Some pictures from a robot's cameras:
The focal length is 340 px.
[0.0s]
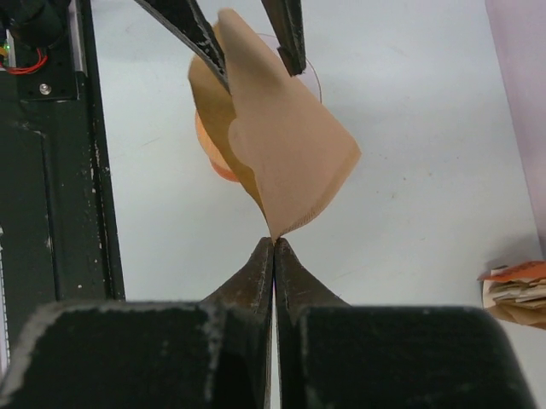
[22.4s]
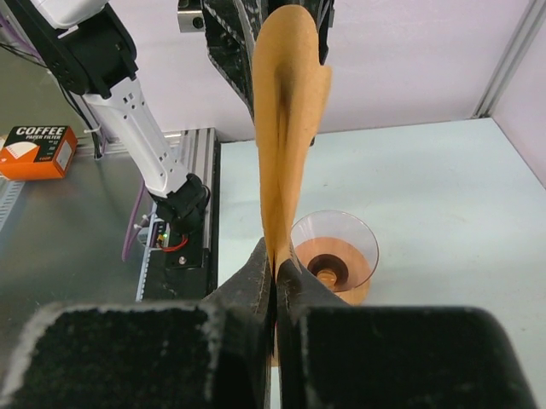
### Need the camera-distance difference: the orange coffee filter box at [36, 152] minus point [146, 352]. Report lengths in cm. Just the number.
75.5

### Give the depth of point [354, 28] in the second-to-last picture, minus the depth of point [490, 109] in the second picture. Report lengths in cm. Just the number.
-30.3

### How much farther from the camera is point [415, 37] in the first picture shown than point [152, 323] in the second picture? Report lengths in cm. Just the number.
56.1

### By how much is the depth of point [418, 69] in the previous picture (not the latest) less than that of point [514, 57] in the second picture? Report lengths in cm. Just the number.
17.5

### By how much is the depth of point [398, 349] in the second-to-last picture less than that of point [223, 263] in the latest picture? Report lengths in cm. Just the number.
61.7

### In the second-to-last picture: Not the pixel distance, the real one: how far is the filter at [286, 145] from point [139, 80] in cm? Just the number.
42.2

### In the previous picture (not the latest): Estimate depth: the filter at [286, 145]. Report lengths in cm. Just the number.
15.8

